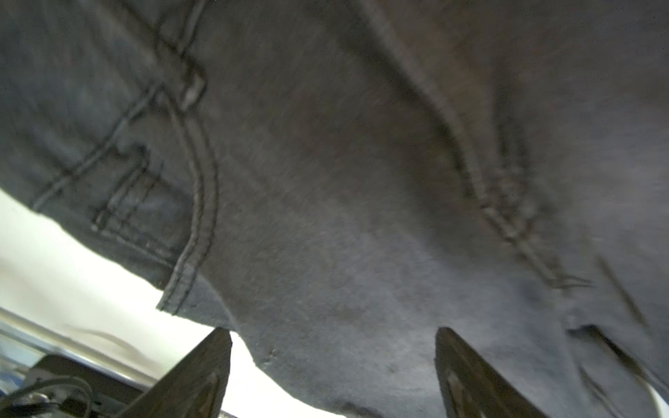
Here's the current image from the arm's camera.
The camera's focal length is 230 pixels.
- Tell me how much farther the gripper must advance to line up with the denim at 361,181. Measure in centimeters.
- Approx. 3.8 cm.
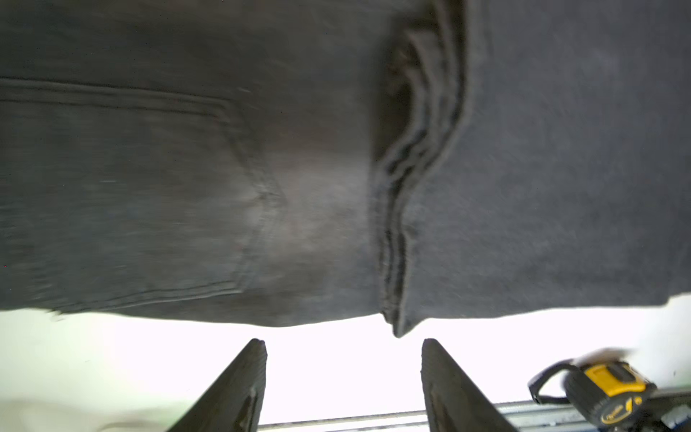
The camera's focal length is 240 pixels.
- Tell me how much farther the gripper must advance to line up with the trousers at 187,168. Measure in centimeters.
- Approx. 6.6 cm.
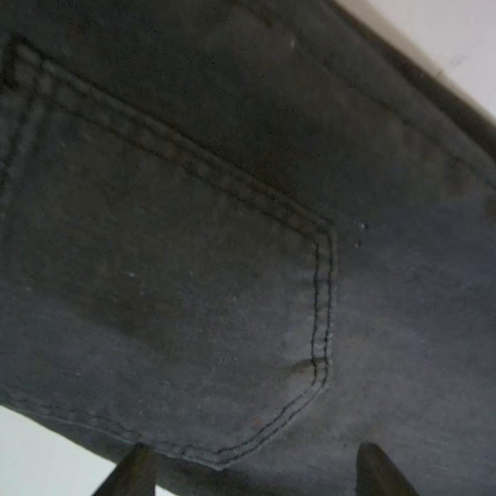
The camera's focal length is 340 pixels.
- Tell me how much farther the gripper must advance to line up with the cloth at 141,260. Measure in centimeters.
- Approx. 4.5 cm.
